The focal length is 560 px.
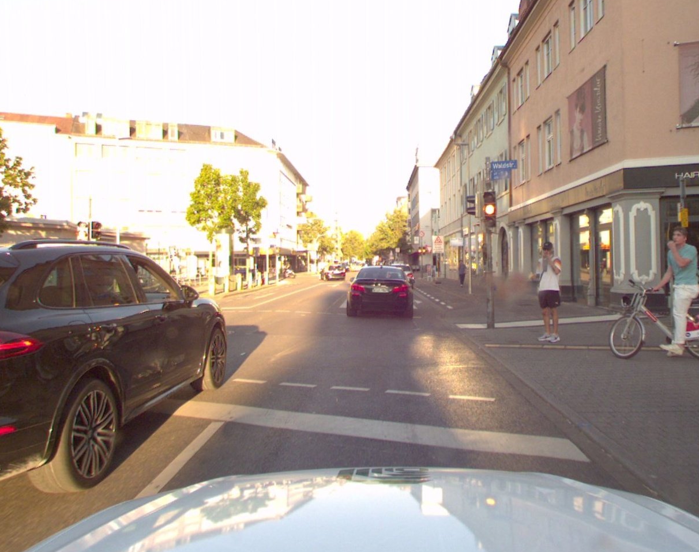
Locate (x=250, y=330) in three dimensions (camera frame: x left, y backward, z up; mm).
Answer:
(2155, -12436, -1172)

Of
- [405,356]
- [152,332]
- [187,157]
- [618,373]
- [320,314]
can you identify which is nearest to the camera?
[152,332]

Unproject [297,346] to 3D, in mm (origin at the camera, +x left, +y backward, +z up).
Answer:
(897, -10039, -1224)

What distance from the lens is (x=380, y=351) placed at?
9198mm

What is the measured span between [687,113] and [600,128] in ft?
7.69

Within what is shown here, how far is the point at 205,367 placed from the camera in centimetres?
632

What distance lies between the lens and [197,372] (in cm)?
615

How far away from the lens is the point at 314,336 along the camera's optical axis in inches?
456

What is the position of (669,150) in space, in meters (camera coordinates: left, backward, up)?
(-8.08, -13.64, 3.14)

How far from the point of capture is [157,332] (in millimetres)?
5127

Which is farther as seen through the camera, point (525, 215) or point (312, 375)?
point (525, 215)

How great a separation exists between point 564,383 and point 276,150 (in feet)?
231

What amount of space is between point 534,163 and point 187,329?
1946 centimetres

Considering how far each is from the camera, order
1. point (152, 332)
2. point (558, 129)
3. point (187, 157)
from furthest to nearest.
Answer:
point (187, 157) > point (558, 129) > point (152, 332)

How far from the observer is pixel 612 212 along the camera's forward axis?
14.6 meters

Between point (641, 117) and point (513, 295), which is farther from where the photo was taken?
point (513, 295)

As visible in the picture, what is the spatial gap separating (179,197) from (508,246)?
172 feet

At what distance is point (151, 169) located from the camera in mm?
68279

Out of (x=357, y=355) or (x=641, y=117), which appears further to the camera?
(x=641, y=117)

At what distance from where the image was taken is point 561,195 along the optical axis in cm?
1862

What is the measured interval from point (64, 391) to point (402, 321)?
11.1 metres

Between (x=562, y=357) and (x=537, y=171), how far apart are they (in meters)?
15.1

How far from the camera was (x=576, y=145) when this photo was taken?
1741 centimetres
